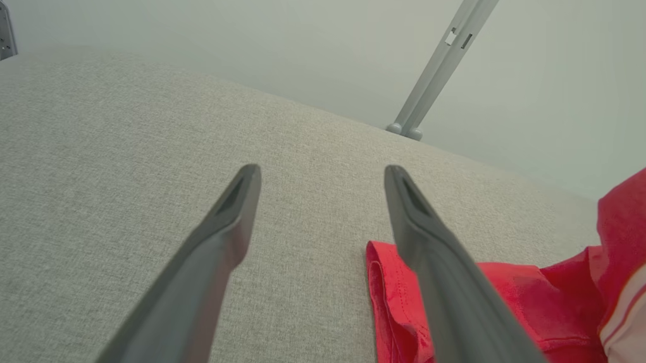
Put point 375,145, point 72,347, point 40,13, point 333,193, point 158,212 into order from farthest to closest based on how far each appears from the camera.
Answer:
1. point 40,13
2. point 375,145
3. point 333,193
4. point 158,212
5. point 72,347

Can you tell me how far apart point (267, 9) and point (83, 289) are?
586 millimetres

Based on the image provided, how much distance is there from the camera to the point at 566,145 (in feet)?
2.752

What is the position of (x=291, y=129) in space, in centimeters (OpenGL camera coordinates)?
(-3.7, 6.3, -37.4)

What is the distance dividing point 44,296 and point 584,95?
1009mm

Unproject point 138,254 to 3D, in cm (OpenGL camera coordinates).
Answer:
(-12.3, -4.9, -20.5)

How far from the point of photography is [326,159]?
0.352 m

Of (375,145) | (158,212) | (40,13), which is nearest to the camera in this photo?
(158,212)

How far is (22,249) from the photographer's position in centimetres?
18.2

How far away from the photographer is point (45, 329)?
0.162 meters

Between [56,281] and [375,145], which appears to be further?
[375,145]

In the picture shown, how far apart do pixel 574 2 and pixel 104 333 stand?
871 millimetres

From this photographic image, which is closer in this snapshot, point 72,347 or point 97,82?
point 72,347

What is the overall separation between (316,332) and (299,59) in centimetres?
59.5

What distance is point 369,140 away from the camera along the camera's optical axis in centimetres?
42.4

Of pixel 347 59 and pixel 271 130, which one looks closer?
pixel 271 130

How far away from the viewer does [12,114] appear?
24.9cm

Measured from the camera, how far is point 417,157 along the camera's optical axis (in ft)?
1.416

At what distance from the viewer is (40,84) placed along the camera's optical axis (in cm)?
28.7

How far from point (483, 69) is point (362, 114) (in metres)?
0.289

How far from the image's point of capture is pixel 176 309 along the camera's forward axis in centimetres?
6.4

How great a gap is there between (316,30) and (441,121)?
15.21 inches

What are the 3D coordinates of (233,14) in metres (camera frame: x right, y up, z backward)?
(-0.181, 0.339, -0.600)
